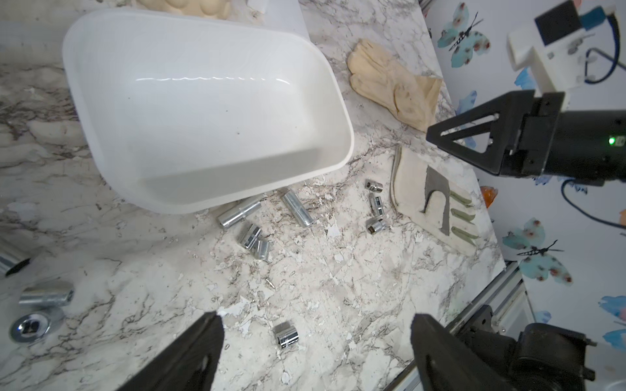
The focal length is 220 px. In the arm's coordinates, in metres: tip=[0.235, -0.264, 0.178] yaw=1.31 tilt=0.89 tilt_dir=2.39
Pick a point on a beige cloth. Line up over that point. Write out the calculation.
Beige cloth: at (381, 80)
Where the gripper would land: (236, 291)
Offset right in the image ~ 0.234 m
Offset up in the image ~ 0.349 m
Image right, in the arm's axes = (cos(yaw), sin(yaw)) = (cos(1.31), sin(1.31)) = (0.258, 0.966)
Image up, in the arm's axes = (-sin(yaw), cos(yaw)) = (-0.966, 0.258)
Move = offset right * image right + offset up * image up = 0.234 * (0.258, 0.966) + 0.349 * (-0.966, 0.258) = (-0.277, 0.316) m
Goal = tip + move = (0.235, -0.264) + (-0.277, 0.316) = (-0.042, 0.052) m
Length of the move = sqrt((-0.277)**2 + 0.316**2) = 0.420 m
Lined up before the move (within 0.02 m)? 0.420 >= 0.02, so no
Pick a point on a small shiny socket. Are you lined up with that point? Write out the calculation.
Small shiny socket: at (372, 185)
Where the gripper would land: (236, 291)
Offset right in the image ~ 0.203 m
Offset up in the image ~ 0.146 m
Image right, in the arm's axes = (cos(yaw), sin(yaw)) = (cos(1.31), sin(1.31)) = (0.258, 0.966)
Image up, in the arm's axes = (-sin(yaw), cos(yaw)) = (-0.966, 0.258)
Move = offset right * image right + offset up * image up = 0.203 * (0.258, 0.966) + 0.146 * (-0.966, 0.258) = (-0.089, 0.234) m
Goal = tip + move = (0.235, -0.264) + (-0.089, 0.234) = (0.146, -0.030) m
Length of the move = sqrt((-0.089)**2 + 0.234**2) = 0.250 m
Lined up (within 0.02 m)? 0.250 >= 0.02, so no
